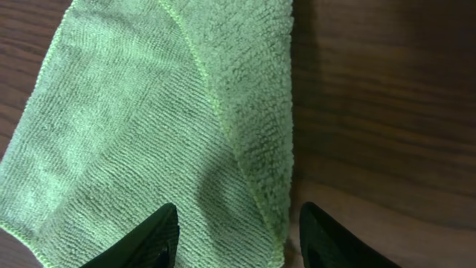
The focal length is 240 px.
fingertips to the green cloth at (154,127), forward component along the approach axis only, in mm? 49
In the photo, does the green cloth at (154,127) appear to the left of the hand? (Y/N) Y
